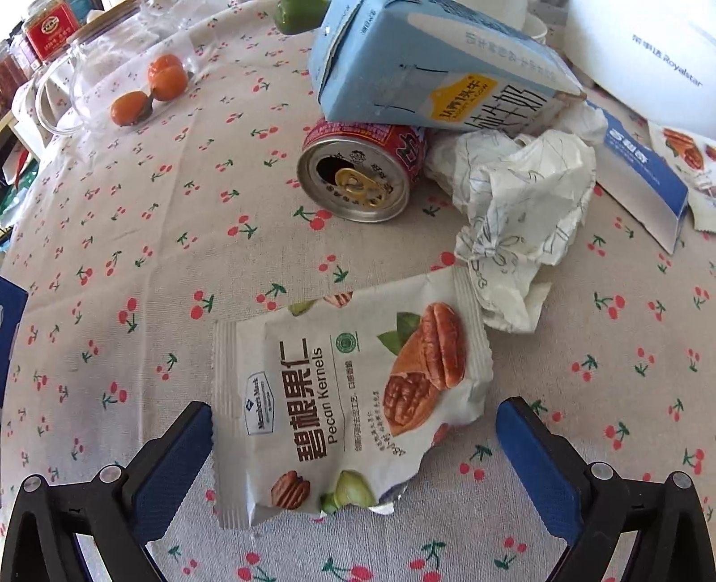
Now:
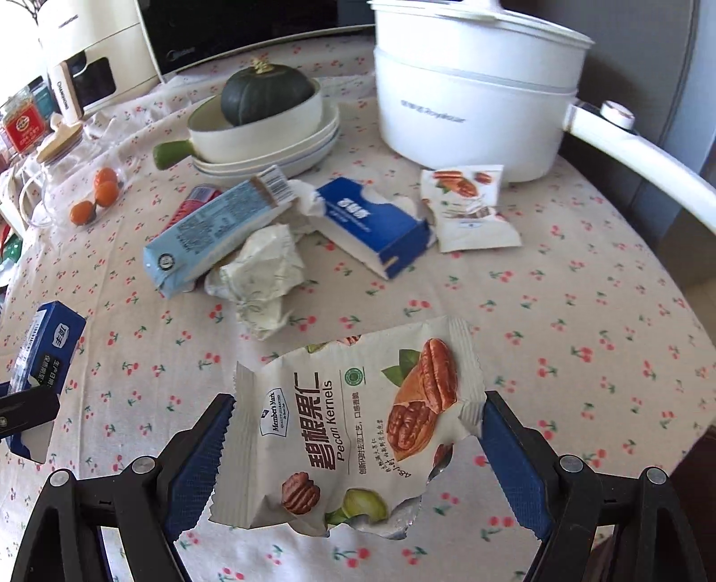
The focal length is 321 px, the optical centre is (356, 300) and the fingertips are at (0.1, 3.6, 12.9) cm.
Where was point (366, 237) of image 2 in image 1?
[659, 190]
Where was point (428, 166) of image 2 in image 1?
[650, 118]
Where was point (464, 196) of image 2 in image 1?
[690, 166]
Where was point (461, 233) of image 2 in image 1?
[710, 211]
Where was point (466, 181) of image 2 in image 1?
[696, 150]
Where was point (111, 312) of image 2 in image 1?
[194, 252]
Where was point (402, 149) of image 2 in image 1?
[613, 87]
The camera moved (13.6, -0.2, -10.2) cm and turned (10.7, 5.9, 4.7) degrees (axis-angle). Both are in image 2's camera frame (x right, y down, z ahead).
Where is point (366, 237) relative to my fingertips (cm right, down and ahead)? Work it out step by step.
Match in image 1: (659, 190)
Lens distortion: too large to triangulate
Estimated depth ≈ 22.5 cm
Right of the camera = (x - centre x) * depth / focal length = (366 - 356) * 22.5 / 321 = 0.7 cm
Down from the camera = (y - centre y) * depth / focal length = (237 - 300) * 22.5 / 321 = -4.4 cm
Offset = (right, down, depth) - fingertips = (0.7, -4.4, 22.5) - (0.1, 3.6, 12.9) = (0.6, -8.0, 9.6) cm
Between the fingers? no
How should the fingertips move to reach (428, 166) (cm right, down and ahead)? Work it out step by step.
Match in image 1: (650, 118)
Lens distortion: too large to triangulate
Estimated depth ≈ 29.7 cm
Right of the camera ≈ 7.3 cm
Down from the camera ≈ -13.5 cm
Offset = (right, down, depth) - fingertips = (7.3, -13.5, 29.7) - (0.1, 3.6, 12.9) = (7.2, -17.1, 16.8) cm
Between the fingers? no
